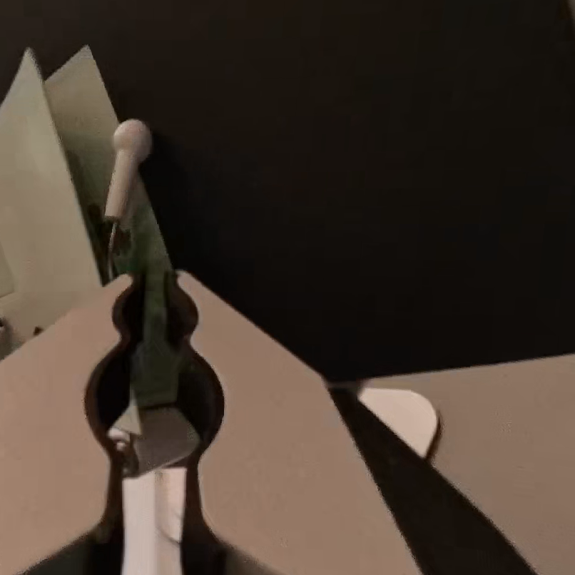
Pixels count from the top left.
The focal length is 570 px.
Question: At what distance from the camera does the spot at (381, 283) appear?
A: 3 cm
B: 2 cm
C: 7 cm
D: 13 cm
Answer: D

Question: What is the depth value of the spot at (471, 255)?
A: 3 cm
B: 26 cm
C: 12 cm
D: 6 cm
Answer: C

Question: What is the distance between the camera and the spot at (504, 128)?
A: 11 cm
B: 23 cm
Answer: A

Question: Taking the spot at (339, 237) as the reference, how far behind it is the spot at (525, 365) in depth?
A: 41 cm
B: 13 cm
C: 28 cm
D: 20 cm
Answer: D

